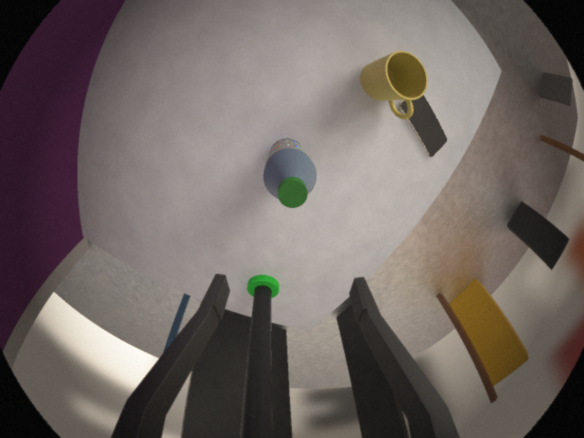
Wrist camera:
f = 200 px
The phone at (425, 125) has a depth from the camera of 32.5 centimetres.
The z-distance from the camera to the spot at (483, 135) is 87.9 centimetres.
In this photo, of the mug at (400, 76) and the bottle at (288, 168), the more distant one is the mug.
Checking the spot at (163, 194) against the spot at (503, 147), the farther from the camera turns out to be the spot at (503, 147).
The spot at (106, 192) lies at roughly 36.0 centimetres from the camera.
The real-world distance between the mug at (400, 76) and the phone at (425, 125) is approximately 12.4 centimetres.
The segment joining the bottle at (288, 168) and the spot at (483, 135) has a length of 166.1 centimetres.
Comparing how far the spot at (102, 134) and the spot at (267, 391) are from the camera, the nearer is the spot at (267, 391).
